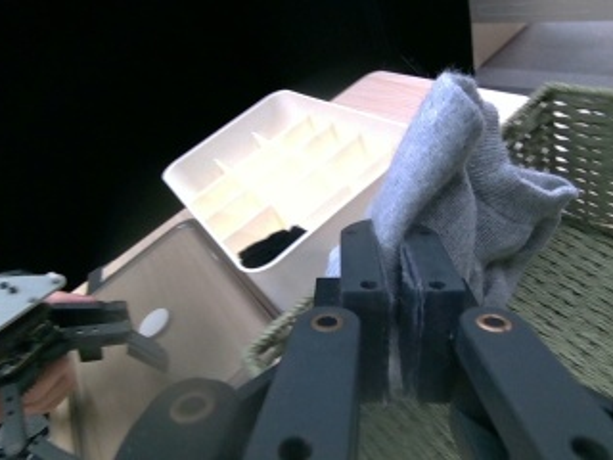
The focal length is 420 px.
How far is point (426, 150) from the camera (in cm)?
9.8
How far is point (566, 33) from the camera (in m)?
1.792
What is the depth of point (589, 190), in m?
0.304
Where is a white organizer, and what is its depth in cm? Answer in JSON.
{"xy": [288, 167], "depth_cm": 49.5}
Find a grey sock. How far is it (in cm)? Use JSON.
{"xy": [454, 188], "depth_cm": 11.3}
